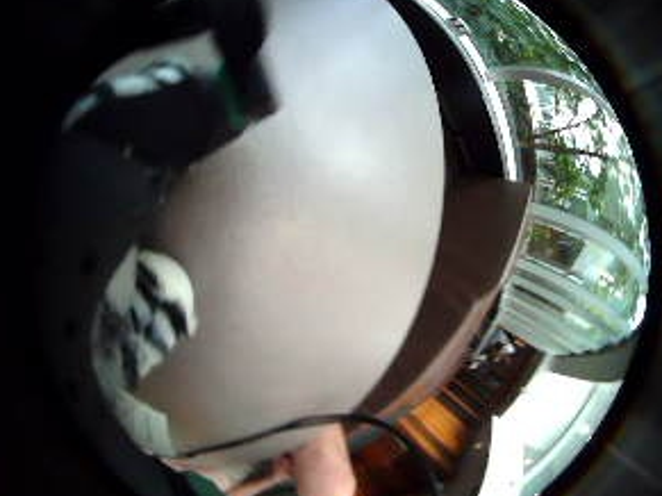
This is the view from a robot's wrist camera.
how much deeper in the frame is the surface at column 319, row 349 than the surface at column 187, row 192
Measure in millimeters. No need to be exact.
63 mm
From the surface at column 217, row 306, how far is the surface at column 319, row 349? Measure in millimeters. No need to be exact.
82 mm
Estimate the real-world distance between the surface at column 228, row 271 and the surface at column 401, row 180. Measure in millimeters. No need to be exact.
114 mm
